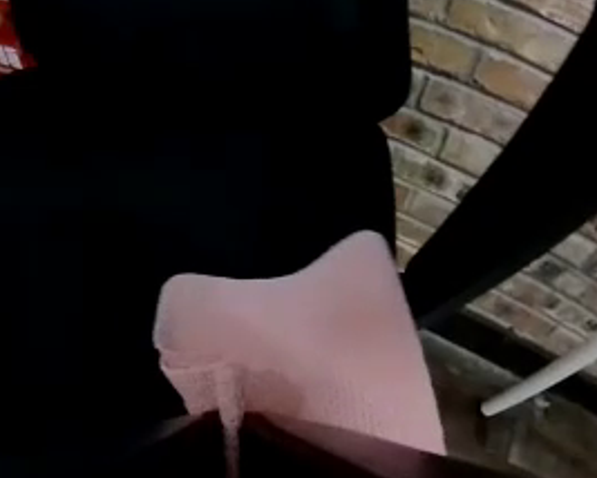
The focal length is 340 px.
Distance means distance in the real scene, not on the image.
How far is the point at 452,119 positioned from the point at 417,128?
51 mm

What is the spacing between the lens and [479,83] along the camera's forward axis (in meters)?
0.409

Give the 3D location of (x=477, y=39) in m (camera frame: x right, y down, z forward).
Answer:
(0.232, -0.245, 0.376)

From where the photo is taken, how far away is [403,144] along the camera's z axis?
0.496 m

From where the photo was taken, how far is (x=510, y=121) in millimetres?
428

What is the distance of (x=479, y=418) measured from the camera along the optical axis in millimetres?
545

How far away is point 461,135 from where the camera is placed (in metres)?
0.460

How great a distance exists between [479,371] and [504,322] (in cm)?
10.0

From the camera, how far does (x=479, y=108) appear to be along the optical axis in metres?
0.429

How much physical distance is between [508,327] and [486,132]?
1.181 ft

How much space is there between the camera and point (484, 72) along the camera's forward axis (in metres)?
0.399

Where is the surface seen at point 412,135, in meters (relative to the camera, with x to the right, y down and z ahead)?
(0.169, -0.150, 0.482)

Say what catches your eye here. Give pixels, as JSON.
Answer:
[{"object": "cloth", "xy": [305, 342]}]

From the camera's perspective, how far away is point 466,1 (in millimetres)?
350
